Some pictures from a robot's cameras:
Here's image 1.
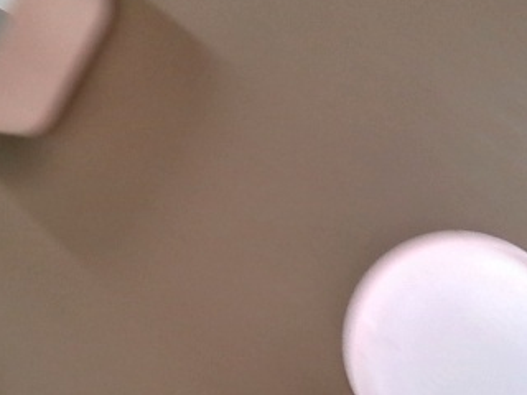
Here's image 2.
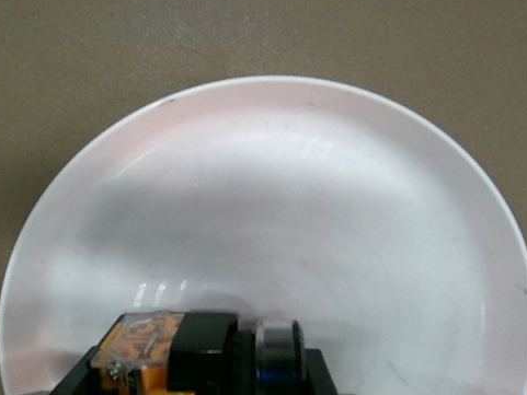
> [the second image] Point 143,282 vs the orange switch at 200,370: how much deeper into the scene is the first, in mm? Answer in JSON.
{"estimate_mm": 28}
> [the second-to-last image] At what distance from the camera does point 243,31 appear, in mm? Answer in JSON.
{"estimate_mm": 611}
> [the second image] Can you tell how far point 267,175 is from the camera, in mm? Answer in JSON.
{"estimate_mm": 150}
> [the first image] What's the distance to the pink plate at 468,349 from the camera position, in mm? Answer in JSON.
{"estimate_mm": 491}
